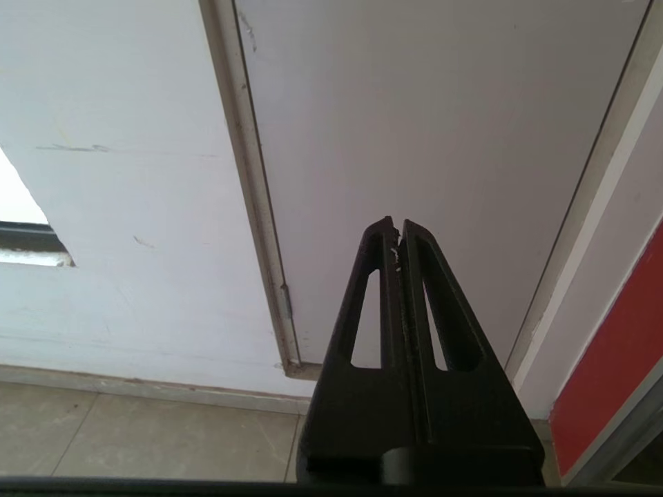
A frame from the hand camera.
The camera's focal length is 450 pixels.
### Can you estimate how far the surface at x=166, y=395 is from the surface at x=391, y=43 (centimeters)? Answer in a sentence.
My estimate is 112.8 centimeters.

### How far does the camera sit from the surface at x=124, y=429 (centimeters)? Tell me briefly.
126.1 centimeters, roughly.

### So which is further, the surface at x=530, y=202 or the surface at x=650, y=134? Answer in a sentence.
The surface at x=530, y=202 is the more distant one.

